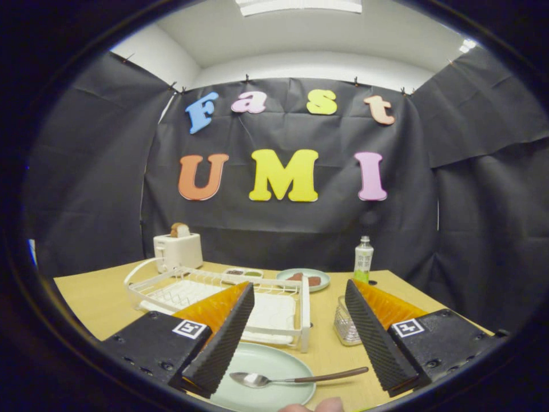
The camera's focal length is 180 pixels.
is the spot at pixel x=253, y=339 further away than 11 cm from cam
Write 1 for yes and 0 for no.

1

Please report the distance between the lens and the spot at pixel x=276, y=297.

roughly 46.8 cm

Measured from the camera, is the spot at pixel x=449, y=212 farther than the spot at pixel x=417, y=134? Write 1 for yes and 0 for no.

0

Is the spot at pixel x=170, y=212 in excess of 70 cm from the lens? Write 1 for yes and 0 for no.

1

How far is the spot at pixel x=253, y=339 located from the spot at pixel x=318, y=320?

roughly 18.6 cm

Checking: how far is the spot at pixel x=318, y=320 from my camera right now?

roughly 35.7 cm

I want to know how far the spot at pixel x=420, y=154 is from the camera.

roughly 79.8 cm

